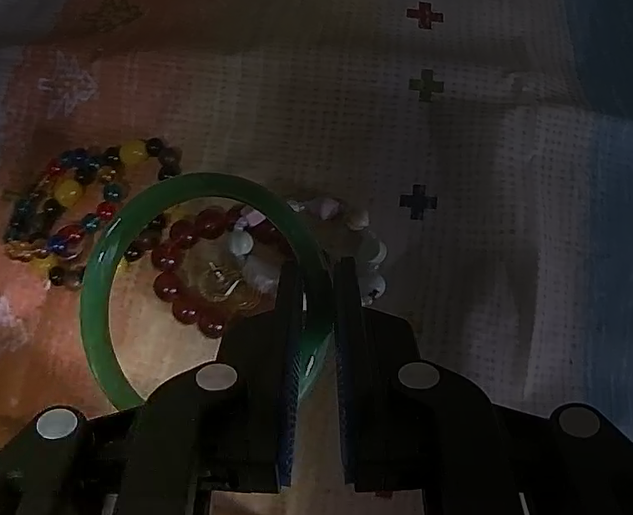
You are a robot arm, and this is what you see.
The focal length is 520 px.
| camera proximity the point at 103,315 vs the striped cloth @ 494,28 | The point at 103,315 |
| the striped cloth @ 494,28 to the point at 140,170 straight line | 0.198 m |
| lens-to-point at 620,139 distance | 0.212 m |
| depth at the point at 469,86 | 0.222 m |
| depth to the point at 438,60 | 0.225 m |
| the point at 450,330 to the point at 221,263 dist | 0.098 m |
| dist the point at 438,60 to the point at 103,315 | 0.183 m |
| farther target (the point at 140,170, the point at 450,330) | The point at 140,170 |
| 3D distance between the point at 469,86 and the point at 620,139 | 0.081 m |
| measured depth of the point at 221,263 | 0.217 m |
